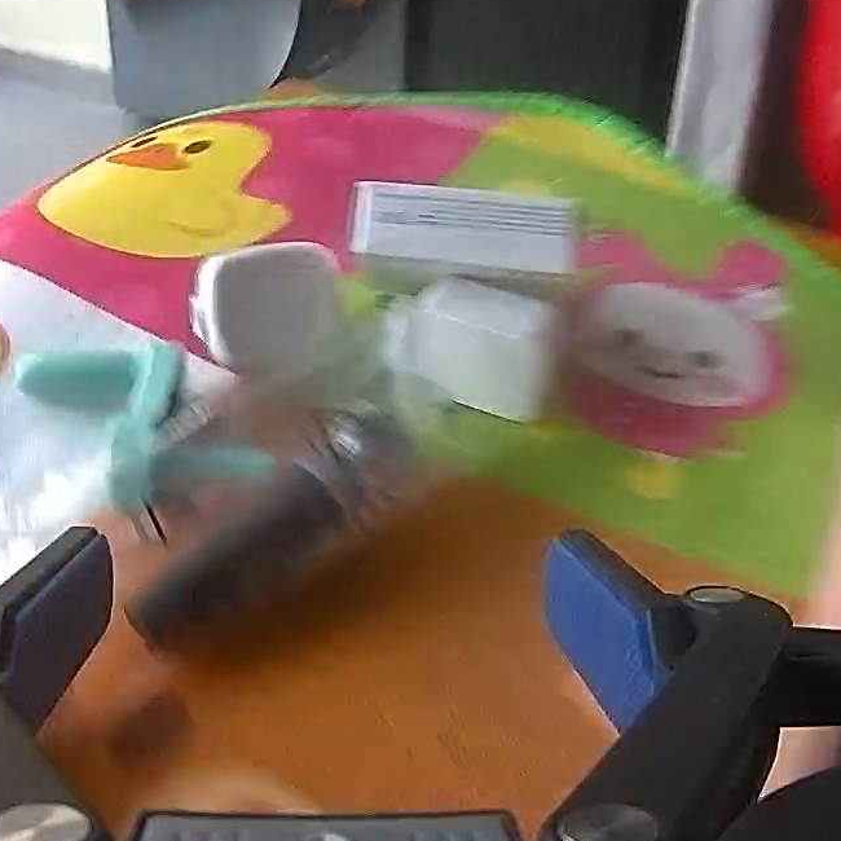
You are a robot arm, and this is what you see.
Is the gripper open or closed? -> The gripper is open.
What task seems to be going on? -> Picking up or sorting tabletop items
How wide is the flat white box seen at (463, 227) where the fingers would close on it? Report lengths in centimetres. -> 2.8 cm.
How long is the flat white box seen at (463, 227) please? Report lengths in centimetres. -> 7.0 cm.
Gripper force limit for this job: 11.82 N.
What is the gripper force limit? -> The gripper force limit is 11.82 N.
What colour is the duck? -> Yellow with an orange beak
